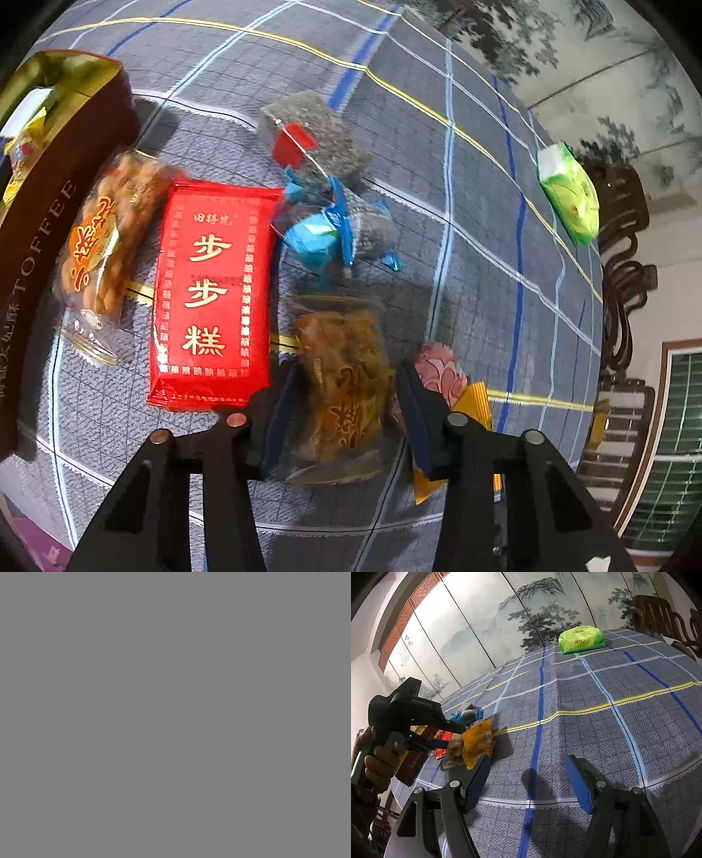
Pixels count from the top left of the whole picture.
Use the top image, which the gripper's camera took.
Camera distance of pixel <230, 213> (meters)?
0.109 m
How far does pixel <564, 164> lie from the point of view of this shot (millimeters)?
240 mm
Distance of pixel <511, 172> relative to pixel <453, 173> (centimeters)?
11.8 cm
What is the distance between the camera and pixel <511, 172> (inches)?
9.5 in
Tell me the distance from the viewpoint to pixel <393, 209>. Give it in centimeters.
16.1 cm
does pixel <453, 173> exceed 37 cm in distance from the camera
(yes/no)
no
